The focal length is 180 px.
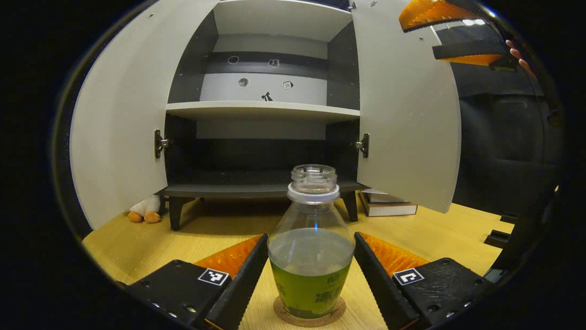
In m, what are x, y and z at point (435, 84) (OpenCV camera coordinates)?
(0.211, -0.138, 0.159)

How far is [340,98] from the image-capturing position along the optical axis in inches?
19.27

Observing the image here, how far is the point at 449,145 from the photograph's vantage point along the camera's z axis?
159 millimetres

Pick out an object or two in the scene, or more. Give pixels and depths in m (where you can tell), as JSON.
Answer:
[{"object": "plush toy", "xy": [146, 209]}, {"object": "white cabinet", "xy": [263, 109], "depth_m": 0.343}, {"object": "round cork coaster", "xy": [309, 322]}]

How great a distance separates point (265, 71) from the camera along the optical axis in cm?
53.8

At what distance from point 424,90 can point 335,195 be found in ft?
0.81

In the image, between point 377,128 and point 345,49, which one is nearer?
point 377,128

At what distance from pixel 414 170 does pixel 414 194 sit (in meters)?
0.05

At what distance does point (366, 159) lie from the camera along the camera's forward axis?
1.162ft

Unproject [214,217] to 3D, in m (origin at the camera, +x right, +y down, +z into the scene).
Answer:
(-0.232, 0.173, 0.439)

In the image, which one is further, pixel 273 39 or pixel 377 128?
pixel 273 39

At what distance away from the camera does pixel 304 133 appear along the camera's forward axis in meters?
0.58

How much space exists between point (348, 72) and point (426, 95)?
307 millimetres

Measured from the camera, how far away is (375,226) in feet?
1.28

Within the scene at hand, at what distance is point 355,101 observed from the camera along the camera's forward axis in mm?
399

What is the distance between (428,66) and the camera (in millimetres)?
160

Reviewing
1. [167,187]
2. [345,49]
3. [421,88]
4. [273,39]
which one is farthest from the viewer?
[273,39]

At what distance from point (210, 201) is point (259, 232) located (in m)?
0.26
